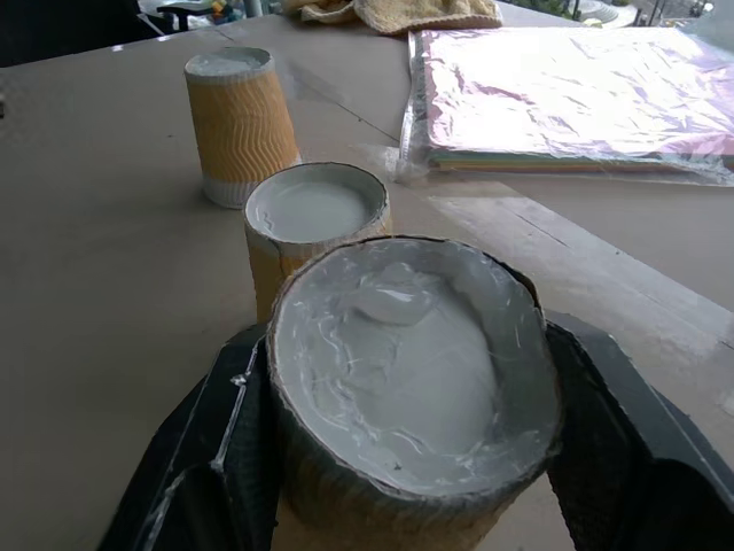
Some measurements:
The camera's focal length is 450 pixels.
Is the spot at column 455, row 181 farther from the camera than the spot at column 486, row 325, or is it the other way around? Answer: spot at column 455, row 181
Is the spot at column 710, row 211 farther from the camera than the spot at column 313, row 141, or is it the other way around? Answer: spot at column 313, row 141
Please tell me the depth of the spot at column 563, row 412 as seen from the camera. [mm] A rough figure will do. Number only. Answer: 73
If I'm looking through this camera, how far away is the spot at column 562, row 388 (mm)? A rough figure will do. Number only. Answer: 76
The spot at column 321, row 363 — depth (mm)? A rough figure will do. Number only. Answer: 80
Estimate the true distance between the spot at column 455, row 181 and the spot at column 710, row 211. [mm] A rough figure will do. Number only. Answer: 157
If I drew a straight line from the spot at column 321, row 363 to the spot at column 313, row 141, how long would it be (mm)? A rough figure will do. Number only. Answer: 305
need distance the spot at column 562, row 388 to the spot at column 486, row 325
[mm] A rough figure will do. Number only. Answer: 17
